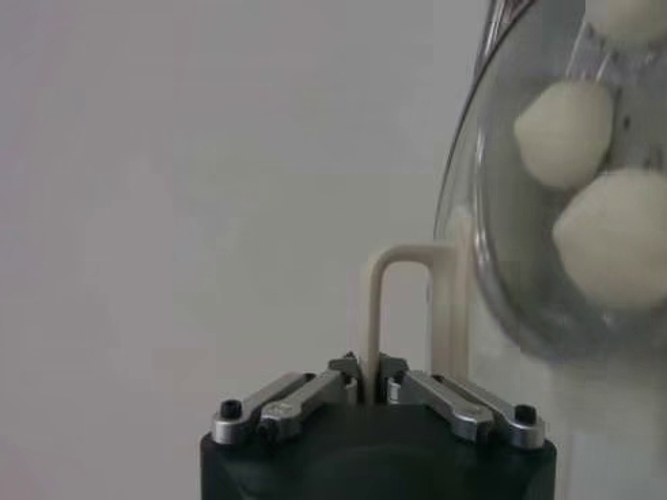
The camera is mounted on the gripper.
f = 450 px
Please report the distance between the lens and point (621, 182). [cm] Reply in plain English.
Answer: 21.8 centimetres.
Please report the distance between the lens and point (416, 207). [cm] Reply in plain English.
Answer: 54.7 centimetres.
Please report the distance between the lens and point (264, 80). [cm] Reply in plain English.
Answer: 53.0 centimetres.
Please report the distance between the lens and point (143, 412). [cm] Reply in plain English.
Answer: 55.4 centimetres.
Please report the distance between the lens and point (440, 124). [cm] Reply in plain English.
Answer: 54.3 centimetres.
Please report the distance between the lens and point (59, 173). [cm] Reply in plain English.
Answer: 53.8 centimetres.
